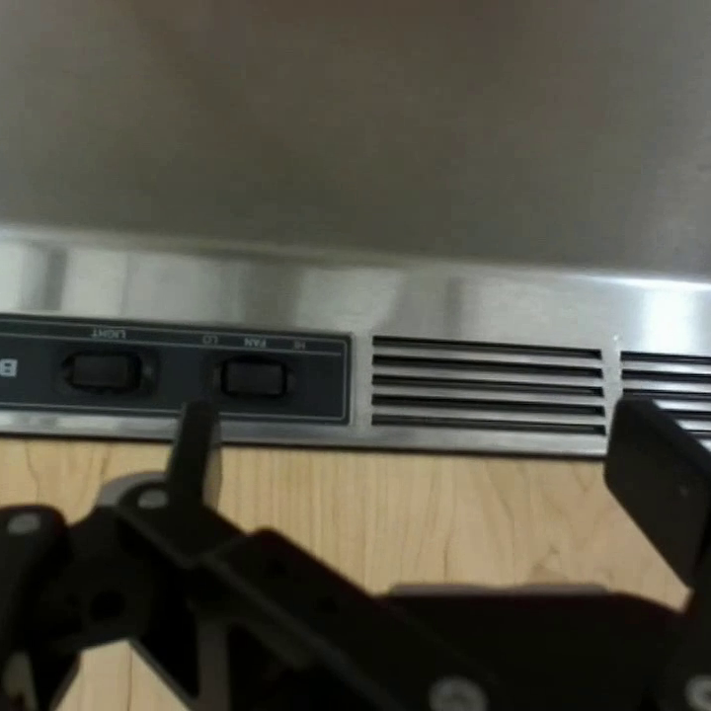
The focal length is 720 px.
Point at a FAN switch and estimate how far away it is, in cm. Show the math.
Location: (254, 376)
Edge pixels: (222, 377), (286, 377)
Size in the image = 286 - 222 = 64 px
True size ≈ 2.0 cm
Depth = focal length × true size / size in the image = 720 × 2.0 / 64 = 22.5 cm
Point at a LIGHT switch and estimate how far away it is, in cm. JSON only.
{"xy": [104, 371], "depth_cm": 22.5}
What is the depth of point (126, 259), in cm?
23.3
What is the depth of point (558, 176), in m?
0.212
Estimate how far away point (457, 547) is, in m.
0.236
